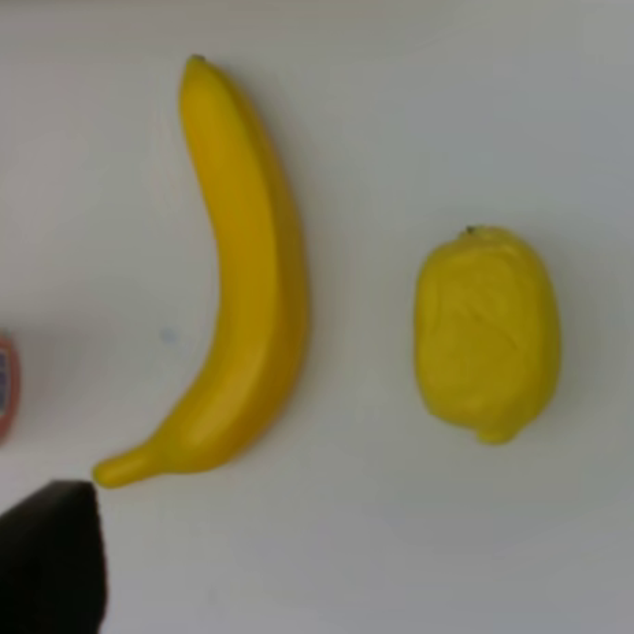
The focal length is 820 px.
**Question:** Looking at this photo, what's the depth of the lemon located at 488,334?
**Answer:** 30.7 centimetres

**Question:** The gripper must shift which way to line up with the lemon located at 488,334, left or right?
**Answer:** right

